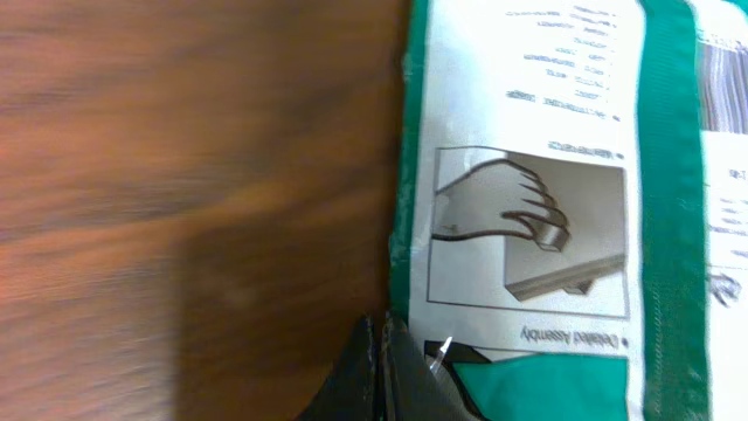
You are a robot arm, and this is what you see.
Operator: How far ahead of the fingertips, in the direction they point, is the pale green plastic packet?
A. 1 centimetre
B. 2 centimetres
Robot: B. 2 centimetres
Operator: which direction should the robot hand go, and how much, to face the pale green plastic packet straight on
A. 6 centimetres to the right, 2 centimetres up
B. 6 centimetres to the left, 2 centimetres up
Robot: A. 6 centimetres to the right, 2 centimetres up
